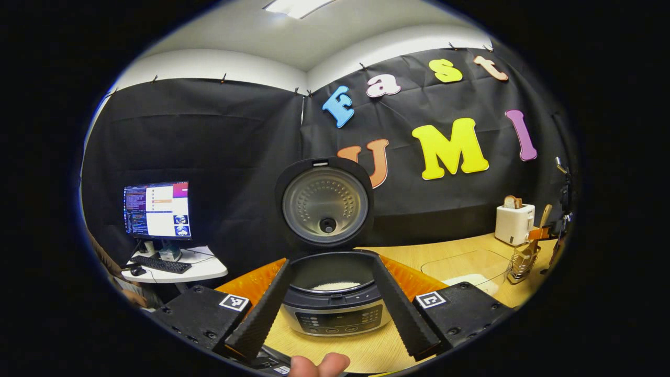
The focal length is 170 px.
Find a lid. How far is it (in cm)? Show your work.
Pixel: (324, 186)
Edges: (278, 209), (372, 200)
Size in pixels = √((372 - 278)² + (209 - 200)²) = 94 px
Physical size ≈ 20.0 cm
Distance = focal length × physical size / size in pixels = 170 × 20.0 / 94 = 36.2 cm
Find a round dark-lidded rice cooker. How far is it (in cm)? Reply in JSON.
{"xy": [333, 307], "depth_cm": 14.9}
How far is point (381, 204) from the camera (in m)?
0.78
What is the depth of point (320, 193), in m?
0.35
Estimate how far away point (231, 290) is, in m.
0.07
